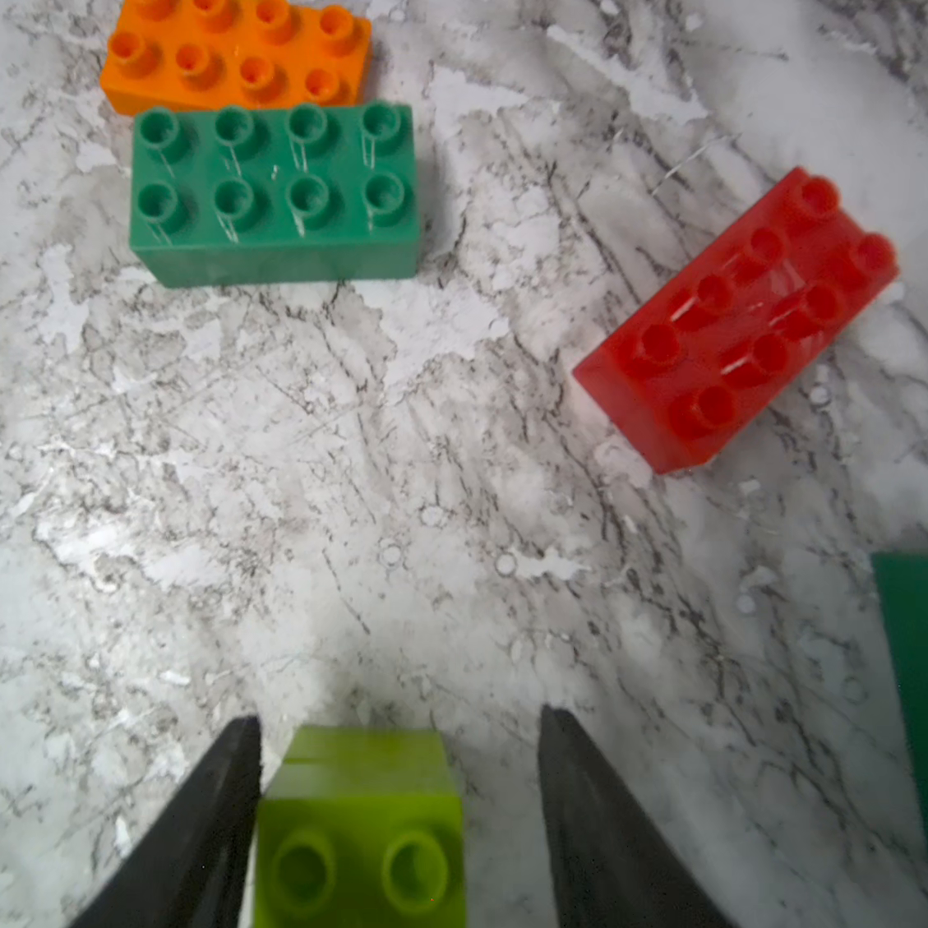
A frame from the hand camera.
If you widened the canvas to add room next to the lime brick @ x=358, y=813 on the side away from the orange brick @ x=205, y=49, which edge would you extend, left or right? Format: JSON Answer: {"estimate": "right"}
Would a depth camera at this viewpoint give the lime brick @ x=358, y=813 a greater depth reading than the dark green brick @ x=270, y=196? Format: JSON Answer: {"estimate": "no"}
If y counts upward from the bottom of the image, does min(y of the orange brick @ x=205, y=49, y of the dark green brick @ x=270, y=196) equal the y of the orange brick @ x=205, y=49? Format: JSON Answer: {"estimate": "no"}
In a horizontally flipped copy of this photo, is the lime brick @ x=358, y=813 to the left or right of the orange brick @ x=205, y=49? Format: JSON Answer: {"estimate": "left"}
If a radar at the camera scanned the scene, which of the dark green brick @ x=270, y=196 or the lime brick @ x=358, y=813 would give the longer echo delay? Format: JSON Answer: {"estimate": "the dark green brick"}
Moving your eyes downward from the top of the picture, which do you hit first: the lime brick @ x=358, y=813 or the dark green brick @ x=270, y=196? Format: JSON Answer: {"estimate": "the dark green brick"}
